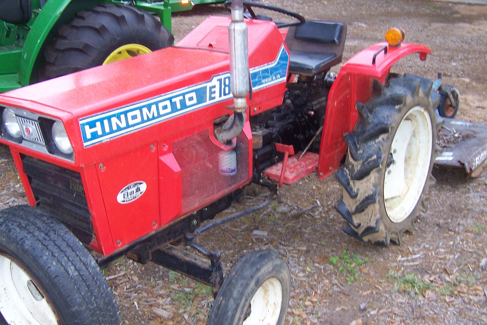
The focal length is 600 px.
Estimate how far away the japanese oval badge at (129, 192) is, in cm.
216.7
